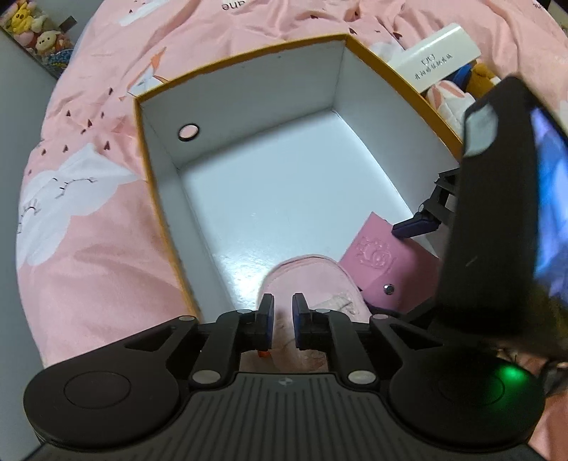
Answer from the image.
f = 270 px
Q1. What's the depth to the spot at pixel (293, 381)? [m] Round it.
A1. Approximately 0.06 m.

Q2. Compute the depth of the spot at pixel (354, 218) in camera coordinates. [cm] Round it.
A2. I'd say 24 cm.

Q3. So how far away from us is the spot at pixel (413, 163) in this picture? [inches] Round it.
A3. 9 in.

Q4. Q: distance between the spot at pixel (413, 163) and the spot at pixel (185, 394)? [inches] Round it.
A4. Just about 10 in.

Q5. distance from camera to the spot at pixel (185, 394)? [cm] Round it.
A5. Around 5 cm.

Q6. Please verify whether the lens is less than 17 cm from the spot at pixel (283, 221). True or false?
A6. False.

